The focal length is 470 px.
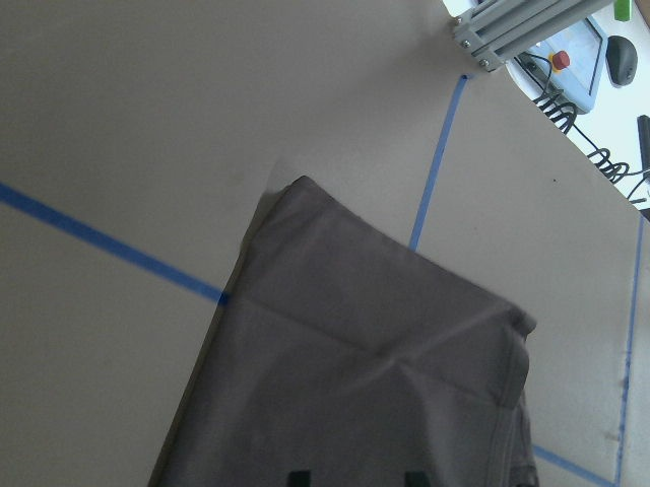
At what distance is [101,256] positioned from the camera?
293 mm

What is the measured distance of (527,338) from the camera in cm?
51.5

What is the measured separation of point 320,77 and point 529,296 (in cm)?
33.1

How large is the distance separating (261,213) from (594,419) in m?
0.481

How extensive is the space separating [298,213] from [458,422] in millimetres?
246

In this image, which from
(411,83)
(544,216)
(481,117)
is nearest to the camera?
(411,83)

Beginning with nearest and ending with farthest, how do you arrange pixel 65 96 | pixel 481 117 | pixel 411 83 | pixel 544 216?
pixel 65 96, pixel 411 83, pixel 481 117, pixel 544 216

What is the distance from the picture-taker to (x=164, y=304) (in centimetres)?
30.9

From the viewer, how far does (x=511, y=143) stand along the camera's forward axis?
21.83 inches

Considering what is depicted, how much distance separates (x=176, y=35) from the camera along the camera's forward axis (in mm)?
344

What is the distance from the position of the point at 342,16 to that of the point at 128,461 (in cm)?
39.9

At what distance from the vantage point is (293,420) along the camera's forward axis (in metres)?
0.346

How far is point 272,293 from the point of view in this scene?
1.156ft

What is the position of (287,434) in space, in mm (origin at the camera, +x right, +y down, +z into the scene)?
(-27, 136, 342)

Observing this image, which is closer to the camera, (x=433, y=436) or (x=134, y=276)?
(x=134, y=276)

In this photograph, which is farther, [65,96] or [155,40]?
[155,40]

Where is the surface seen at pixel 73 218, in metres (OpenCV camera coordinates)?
(-0.153, -0.017, 0.288)

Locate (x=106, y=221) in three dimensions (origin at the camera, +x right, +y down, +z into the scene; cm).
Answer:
(-13.8, -1.6, 29.8)

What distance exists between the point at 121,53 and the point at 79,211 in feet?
0.376

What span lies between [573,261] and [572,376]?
0.141 meters

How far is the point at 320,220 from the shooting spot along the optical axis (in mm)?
386

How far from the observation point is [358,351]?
1.269 feet

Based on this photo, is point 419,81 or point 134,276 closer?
point 134,276
